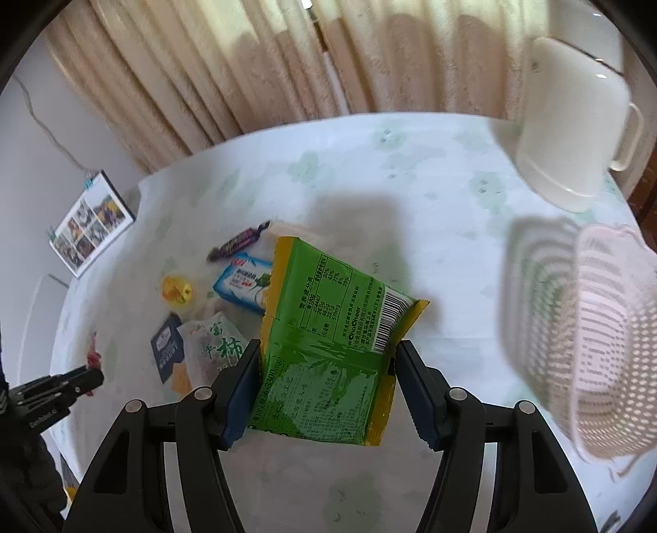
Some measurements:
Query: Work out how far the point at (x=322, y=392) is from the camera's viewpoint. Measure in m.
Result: It's roughly 0.094 m from the lens.
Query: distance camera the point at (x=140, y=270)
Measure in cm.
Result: That's 31.7 cm.
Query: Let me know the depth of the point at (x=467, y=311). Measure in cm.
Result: The depth is 17.5 cm.
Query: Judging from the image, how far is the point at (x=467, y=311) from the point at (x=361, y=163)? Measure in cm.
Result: It comes to 20.7 cm.
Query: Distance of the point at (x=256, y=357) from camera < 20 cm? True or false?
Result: true
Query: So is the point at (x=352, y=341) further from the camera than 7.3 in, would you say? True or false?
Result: false
